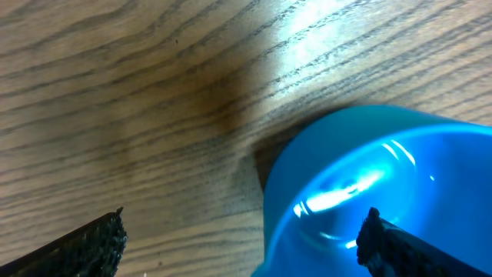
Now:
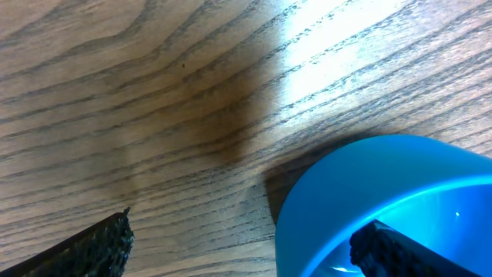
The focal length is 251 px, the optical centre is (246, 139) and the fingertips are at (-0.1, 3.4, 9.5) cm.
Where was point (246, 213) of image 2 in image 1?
[237, 184]
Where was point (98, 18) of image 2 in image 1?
out of view
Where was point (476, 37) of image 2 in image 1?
[448, 14]
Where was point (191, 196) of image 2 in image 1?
[186, 168]
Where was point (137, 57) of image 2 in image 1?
[133, 33]
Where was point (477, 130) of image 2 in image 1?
[451, 103]
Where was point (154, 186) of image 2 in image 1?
[150, 158]
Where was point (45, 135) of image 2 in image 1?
[48, 108]
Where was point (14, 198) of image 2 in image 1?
[19, 170]
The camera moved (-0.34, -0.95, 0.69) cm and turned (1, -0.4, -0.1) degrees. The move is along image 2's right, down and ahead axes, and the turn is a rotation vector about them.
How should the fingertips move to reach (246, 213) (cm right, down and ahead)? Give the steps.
Match in image 1: (237, 184)
Lens distortion: small
Corrected for the turn = (237, 184) rotated by (-1, 0.4, 0.1) degrees = (239, 189)
Disparity in y = 189 - 213 = -24 px
Pixels from centre = 189 - 139 = 50 px
Depth = (focal length * move down - pixels from centre * move ahead) / disparity = (251 * (-0.95) - 50 * 0.69) / (-24) = (-238.45 - 34.5) / (-24) = -272.95 / (-24) = 11.4 cm
Right of the camera = (x - centre x) * depth / focal length = (246 - 246) * 11.4 / 251 = 0.0 cm
Down from the camera = (y - centre y) * depth / focal length = (213 - 139) * 11.4 / 251 = 3.4 cm
Offset = (right, down, depth) - fingertips = (0.0, 3.4, 11.4) - (-0.1, 3.4, 9.5) = (0.1, 0.0, 1.9) cm
Between the fingers? no
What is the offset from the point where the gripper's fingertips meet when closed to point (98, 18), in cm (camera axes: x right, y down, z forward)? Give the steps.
Match in image 1: out of view, so can't triangulate
Depth by eye ~ 8.4 cm
Right of the camera = (x - centre x) * depth / focal length = (98 - 246) * 8.4 / 251 = -5.0 cm
Down from the camera = (y - centre y) * depth / focal length = (18 - 139) * 8.4 / 251 = -4.0 cm
Offset = (right, down, depth) - fingertips = (-5.0, -4.0, 8.4) - (-0.1, 3.4, 9.5) = (-4.9, -7.4, -1.1) cm
Between the fingers? no
